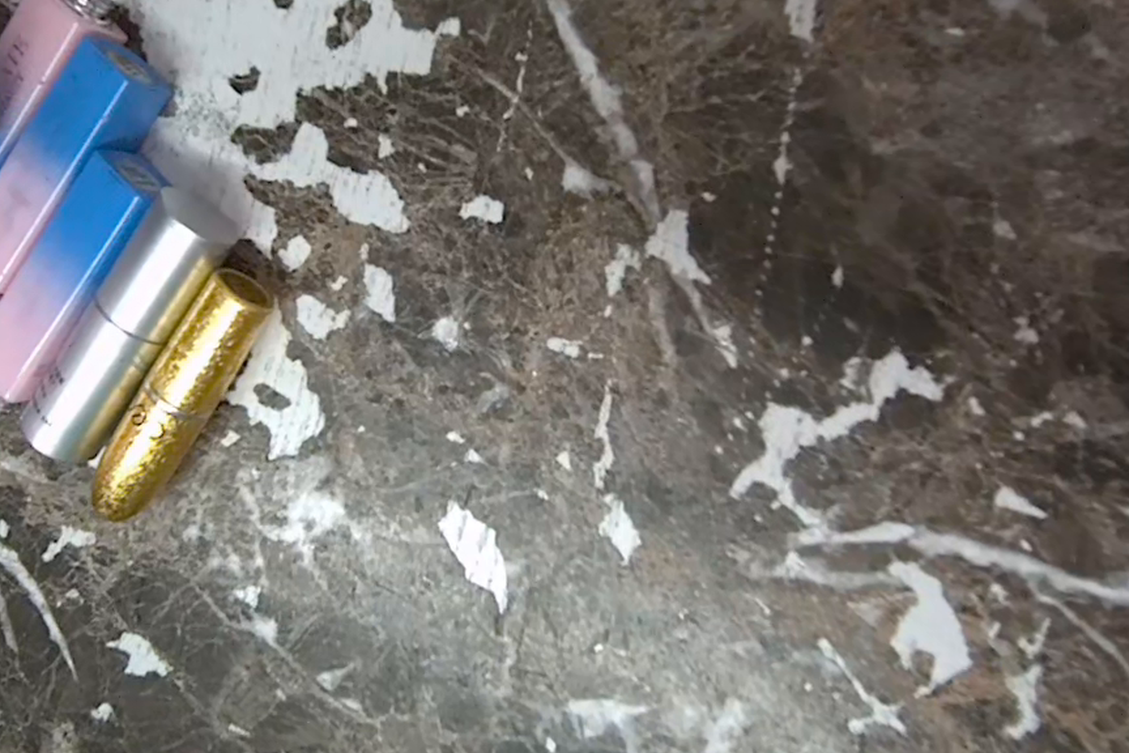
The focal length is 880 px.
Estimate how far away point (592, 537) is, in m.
0.219
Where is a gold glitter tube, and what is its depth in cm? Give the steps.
Location: (192, 374)
Edges: (102, 516), (252, 280)
Size in pixels = sqrt((252 - 102)^2 + (516 - 280)^2) = 280 px
Physical size: about 7.3 cm
Distance from the camera = focal length * physical size / size in pixels = 880 * 7.3 / 280 = 22.9 cm
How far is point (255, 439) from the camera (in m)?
0.243
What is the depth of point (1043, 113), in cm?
18.7
